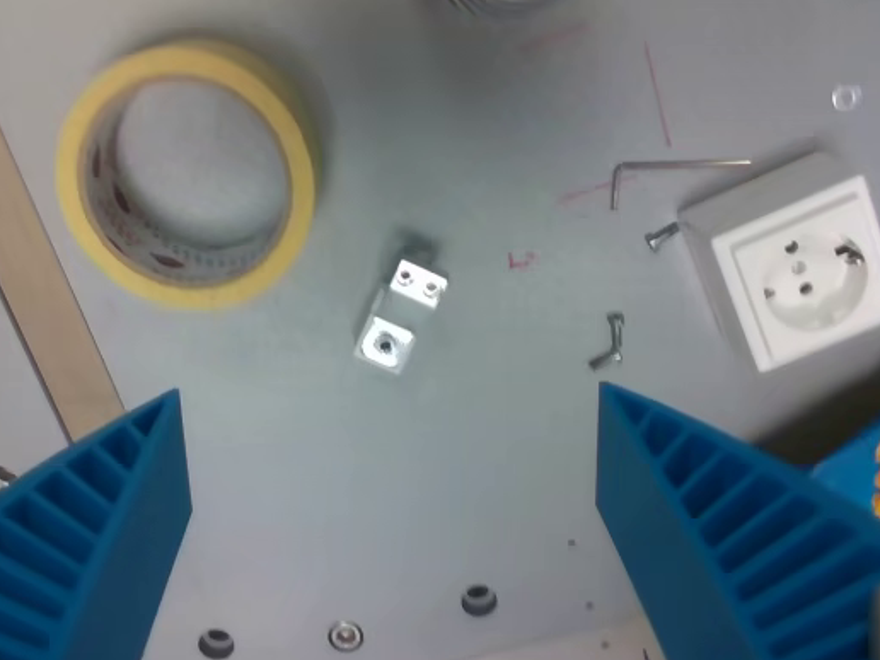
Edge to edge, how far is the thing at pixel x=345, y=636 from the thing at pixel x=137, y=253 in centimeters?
19 centimetres
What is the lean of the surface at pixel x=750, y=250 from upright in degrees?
85 deg
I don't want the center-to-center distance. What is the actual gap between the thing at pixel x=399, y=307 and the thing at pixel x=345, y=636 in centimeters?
15 centimetres
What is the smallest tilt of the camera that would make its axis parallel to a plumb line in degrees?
20 deg
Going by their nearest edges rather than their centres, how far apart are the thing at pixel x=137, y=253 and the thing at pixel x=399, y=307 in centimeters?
4 centimetres
